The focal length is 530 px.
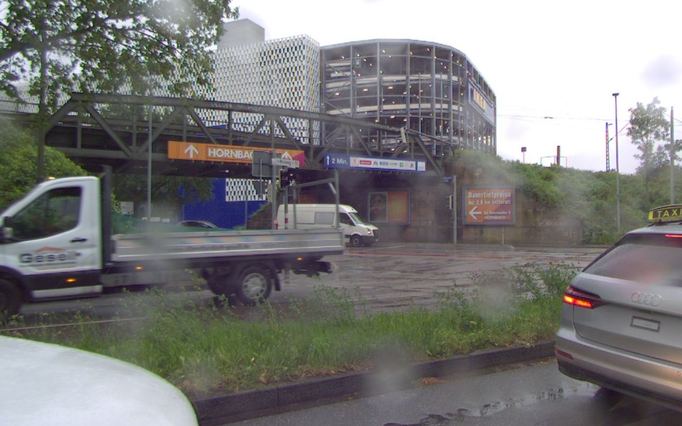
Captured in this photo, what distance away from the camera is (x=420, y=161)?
41090 mm

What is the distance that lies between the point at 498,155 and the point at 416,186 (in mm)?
6845

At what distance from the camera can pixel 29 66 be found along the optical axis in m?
14.6

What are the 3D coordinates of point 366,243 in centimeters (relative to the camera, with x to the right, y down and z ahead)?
(52, 60, 1069)

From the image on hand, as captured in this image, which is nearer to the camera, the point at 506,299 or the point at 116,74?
the point at 506,299

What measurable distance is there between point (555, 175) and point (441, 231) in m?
10.4

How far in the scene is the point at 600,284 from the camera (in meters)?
3.70

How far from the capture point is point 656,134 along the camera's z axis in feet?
151

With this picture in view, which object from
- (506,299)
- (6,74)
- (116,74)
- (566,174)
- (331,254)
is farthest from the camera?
(566,174)

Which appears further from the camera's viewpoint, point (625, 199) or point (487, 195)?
point (625, 199)

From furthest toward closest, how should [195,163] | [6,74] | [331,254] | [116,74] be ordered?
1. [195,163]
2. [116,74]
3. [6,74]
4. [331,254]

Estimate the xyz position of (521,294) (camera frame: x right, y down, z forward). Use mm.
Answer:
(2764, 1201, 8056)

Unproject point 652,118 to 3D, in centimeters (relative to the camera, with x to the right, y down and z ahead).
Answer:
(2720, -789, 4573)

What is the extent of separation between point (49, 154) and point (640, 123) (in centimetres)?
4624

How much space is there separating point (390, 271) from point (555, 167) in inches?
1434

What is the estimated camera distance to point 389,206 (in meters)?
43.5

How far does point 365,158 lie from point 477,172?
9012 millimetres

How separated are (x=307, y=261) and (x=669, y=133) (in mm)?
39621

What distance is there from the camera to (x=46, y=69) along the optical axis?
1558 centimetres

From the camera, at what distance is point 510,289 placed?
276 inches

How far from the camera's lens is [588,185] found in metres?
45.2

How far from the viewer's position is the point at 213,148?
109 feet

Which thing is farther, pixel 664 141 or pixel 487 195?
pixel 664 141
